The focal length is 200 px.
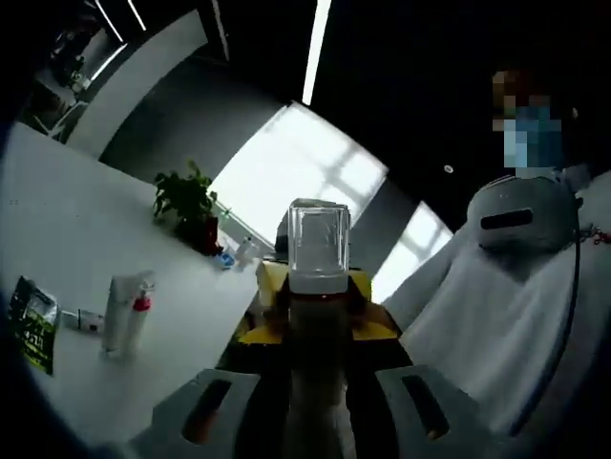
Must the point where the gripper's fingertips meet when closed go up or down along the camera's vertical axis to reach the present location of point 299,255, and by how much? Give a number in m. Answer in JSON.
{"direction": "up", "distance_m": 0.038}

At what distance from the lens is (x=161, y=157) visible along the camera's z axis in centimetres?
217.8

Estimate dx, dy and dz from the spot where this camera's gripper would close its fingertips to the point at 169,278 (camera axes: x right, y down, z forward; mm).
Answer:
(-453, 111, 404)

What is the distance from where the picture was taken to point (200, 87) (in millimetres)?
2281

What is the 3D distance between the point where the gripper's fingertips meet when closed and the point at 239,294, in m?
0.85

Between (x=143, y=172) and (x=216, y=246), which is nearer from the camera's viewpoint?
(x=216, y=246)

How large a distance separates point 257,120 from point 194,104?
3.650 feet

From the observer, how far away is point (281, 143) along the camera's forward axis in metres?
2.51

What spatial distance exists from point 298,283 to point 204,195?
103.6 centimetres

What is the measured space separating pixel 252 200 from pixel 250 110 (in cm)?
132.7

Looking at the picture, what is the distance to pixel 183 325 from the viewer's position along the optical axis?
39.9 centimetres

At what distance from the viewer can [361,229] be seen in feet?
8.37

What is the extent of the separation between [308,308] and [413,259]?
2.99m

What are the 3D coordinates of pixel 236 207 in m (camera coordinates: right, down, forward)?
(-0.920, -0.265, 2.418)

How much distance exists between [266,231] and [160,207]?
1.69m

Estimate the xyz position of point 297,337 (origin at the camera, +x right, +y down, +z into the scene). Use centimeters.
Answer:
(-0.6, 5.3, 8.9)

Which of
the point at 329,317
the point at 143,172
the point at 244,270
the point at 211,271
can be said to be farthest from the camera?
the point at 143,172

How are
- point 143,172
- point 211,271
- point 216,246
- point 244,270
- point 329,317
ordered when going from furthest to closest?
point 143,172 > point 244,270 > point 216,246 > point 211,271 > point 329,317

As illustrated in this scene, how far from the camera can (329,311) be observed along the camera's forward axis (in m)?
0.09

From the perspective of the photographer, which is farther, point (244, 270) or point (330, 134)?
point (330, 134)

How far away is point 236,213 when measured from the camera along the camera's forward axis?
7.929 feet

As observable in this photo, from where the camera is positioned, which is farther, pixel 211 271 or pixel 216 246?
pixel 216 246

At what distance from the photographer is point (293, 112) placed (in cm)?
254.2

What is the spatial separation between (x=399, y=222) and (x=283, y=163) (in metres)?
1.77

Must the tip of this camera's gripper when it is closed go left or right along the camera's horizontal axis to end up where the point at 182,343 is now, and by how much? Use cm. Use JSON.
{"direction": "left", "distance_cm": 28.6}

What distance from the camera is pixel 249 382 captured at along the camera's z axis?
2.05 inches

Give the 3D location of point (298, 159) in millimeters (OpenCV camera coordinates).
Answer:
(-146, -911, 2532)
